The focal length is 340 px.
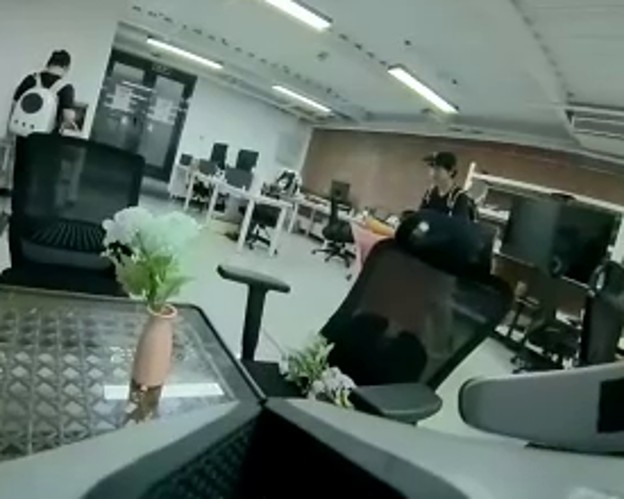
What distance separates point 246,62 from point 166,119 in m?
1.49

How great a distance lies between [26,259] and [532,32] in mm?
3792

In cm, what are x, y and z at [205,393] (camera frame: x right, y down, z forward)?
(-17.7, 25.1, 54.5)

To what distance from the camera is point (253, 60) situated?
4.72 m

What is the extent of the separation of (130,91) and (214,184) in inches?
75.76

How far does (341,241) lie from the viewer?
4865 millimetres

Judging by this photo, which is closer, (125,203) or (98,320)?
(98,320)

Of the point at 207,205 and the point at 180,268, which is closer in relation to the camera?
the point at 180,268

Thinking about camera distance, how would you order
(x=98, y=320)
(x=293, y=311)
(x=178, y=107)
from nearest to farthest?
1. (x=98, y=320)
2. (x=293, y=311)
3. (x=178, y=107)

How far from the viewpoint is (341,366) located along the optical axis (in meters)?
1.06

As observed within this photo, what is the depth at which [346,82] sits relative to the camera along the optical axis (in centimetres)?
490.8

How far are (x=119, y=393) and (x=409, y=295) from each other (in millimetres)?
858

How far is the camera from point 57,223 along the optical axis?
3.482 ft

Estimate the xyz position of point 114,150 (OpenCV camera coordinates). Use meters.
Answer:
(-0.780, -0.398, 1.186)

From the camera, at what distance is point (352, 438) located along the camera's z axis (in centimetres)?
8.2

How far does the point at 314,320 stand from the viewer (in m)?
2.79

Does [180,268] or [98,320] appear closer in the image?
[180,268]

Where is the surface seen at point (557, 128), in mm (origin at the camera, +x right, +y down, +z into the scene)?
(3262, -1527, 3998)

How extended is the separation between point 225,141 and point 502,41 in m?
3.71

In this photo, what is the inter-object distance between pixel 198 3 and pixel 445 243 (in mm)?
4124

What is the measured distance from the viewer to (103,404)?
1.383 ft

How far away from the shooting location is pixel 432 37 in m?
3.11

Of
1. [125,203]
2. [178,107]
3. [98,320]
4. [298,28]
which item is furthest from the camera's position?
[178,107]
